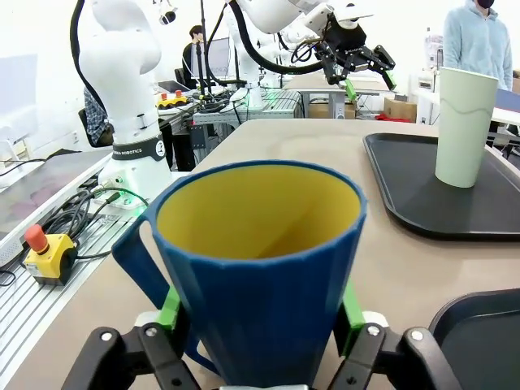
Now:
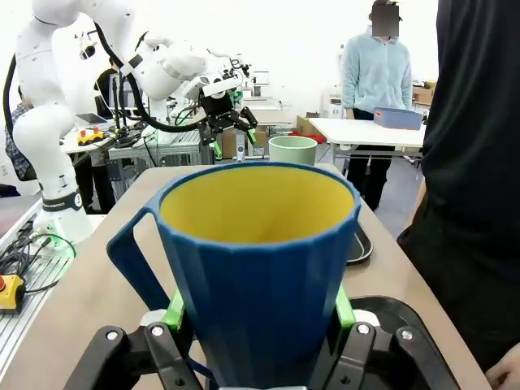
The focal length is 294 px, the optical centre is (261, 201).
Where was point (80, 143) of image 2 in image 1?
[160, 106]
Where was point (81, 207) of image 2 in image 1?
[164, 158]
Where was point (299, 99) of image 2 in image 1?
hidden
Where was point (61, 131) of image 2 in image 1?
[143, 62]
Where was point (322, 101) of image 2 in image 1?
[410, 85]
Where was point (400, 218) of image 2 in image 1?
hidden
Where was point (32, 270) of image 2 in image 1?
[91, 232]
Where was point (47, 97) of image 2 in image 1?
[127, 22]
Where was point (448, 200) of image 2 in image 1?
out of view
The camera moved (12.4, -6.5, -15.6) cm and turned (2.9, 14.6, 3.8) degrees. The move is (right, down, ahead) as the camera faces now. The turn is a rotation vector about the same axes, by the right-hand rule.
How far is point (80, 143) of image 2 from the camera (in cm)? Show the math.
Match in image 1: (160, 106)
Lens distortion: too large to triangulate
Estimated depth ≈ 167.8 cm
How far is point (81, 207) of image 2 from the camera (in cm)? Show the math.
Match in image 1: (164, 158)
Lens distortion: too large to triangulate
Estimated depth ≈ 73.5 cm
